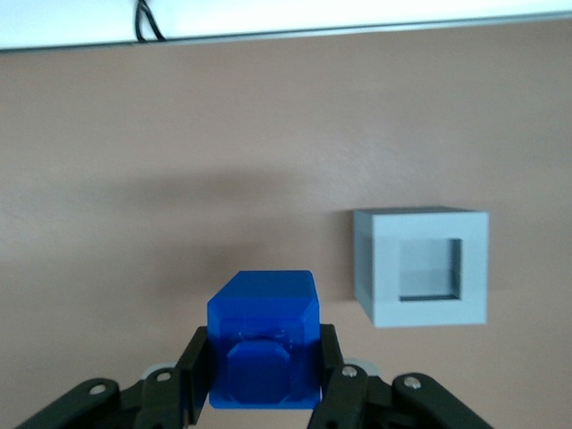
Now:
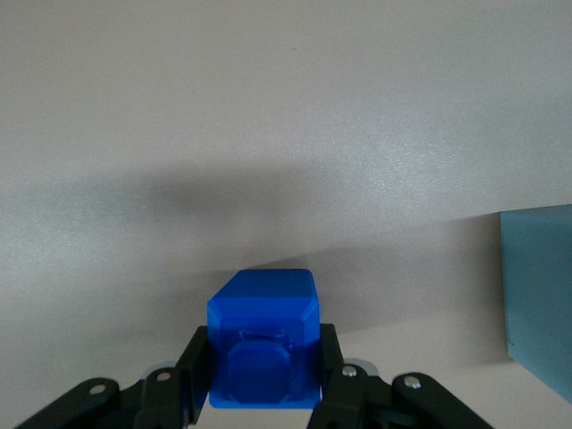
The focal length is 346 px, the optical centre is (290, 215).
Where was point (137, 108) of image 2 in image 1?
[144, 129]
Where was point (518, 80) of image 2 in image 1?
[369, 132]
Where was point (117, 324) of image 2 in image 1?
[121, 259]
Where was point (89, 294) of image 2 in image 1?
[106, 239]
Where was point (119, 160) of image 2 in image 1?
[131, 159]
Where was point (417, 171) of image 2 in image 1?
[308, 179]
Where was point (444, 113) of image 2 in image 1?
[326, 147]
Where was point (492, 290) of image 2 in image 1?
[348, 253]
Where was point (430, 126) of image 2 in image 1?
[317, 154]
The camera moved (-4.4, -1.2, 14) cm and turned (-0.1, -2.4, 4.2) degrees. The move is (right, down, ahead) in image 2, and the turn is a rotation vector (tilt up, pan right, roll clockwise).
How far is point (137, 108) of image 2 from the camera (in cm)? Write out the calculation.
Match in image 1: (144, 129)
Lens distortion: small
With the camera's turn undone = (144, 129) rotated by (0.1, 2.4, -4.2) degrees = (155, 140)
Shift in y = 140 − 108 = 32 px
Pixels from centre = 140 − 215 = -75 px
Depth = (focal length × move down − pixels from centre × move ahead) / shift = (346 × (-1.2) − (-75) × 14) / 32 = (-415.2 − (-1050)) / 32 = 634.8 / 32 = 19.8 cm
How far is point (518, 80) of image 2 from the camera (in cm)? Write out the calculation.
Match in image 1: (369, 132)
Lens distortion: small
With the camera's turn undone = (369, 132) rotated by (0.1, 2.4, -4.2) degrees = (378, 124)
Shift in x = 378 − 518 = -140 px
Pixels from centre = 378 − 290 = 88 px
Depth = (focal length × move right − pixels from centre × move ahead) / shift = (346 × (-4.4) − 88 × 14) / (-140) = (-1522.4 − 1232) / (-140) = -2754.4 / (-140) = 19.7 cm
